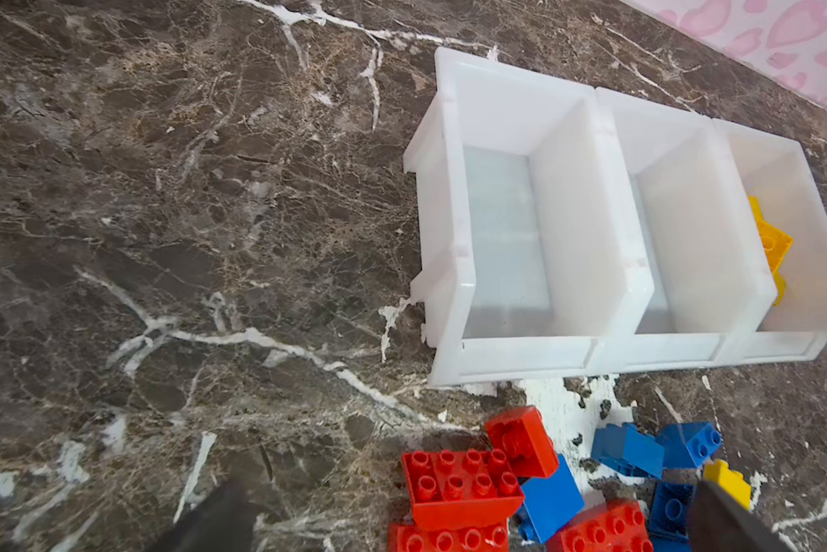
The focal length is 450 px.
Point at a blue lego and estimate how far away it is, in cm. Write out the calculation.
Location: (555, 502)
Edge pixels: (519, 525), (574, 480)
Size in the image = √((574 − 519)² + (525 − 480)²) = 71 px
True size ≈ 4.2 cm
Distance from the camera = focal length × true size / size in the image = 450 × 4.2 / 71 = 26.6 cm
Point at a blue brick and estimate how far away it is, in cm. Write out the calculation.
Location: (690, 440)
Edge pixels: (664, 448), (721, 443)
Size in the image = √((721 − 664)² + (448 − 443)²) = 57 px
True size ≈ 3.8 cm
Distance from the camera = focal length × true size / size in the image = 450 × 3.8 / 57 = 30.0 cm
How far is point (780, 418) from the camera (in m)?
0.403
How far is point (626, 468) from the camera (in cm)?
30.8
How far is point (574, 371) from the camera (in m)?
0.292
